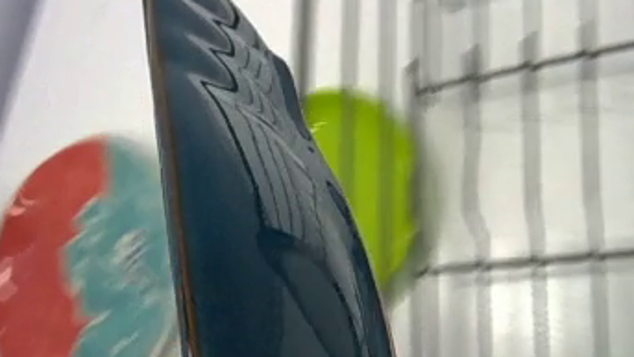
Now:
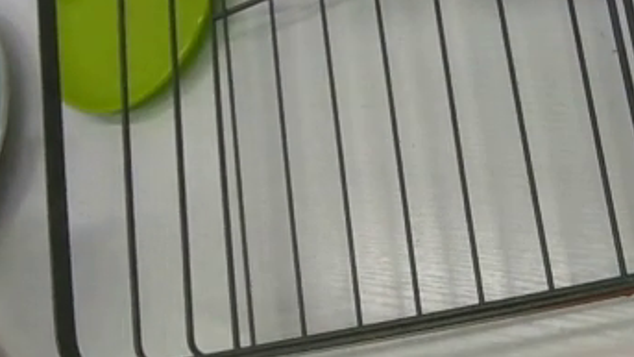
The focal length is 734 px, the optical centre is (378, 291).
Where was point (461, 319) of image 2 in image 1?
out of view
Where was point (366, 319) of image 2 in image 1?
out of view
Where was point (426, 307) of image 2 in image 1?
out of view
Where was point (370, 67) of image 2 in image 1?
out of view
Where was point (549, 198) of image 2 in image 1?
out of view
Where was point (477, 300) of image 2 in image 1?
out of view
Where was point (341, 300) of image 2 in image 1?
out of view
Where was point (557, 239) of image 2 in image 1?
out of view
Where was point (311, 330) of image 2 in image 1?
out of view
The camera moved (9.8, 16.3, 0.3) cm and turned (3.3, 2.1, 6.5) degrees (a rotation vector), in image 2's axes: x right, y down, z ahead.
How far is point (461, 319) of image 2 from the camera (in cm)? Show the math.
Match in image 1: out of view, so can't triangulate
Estimated depth ≈ 31.3 cm
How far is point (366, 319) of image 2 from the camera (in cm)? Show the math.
Match in image 1: out of view, so can't triangulate
Estimated depth ≈ 35.9 cm
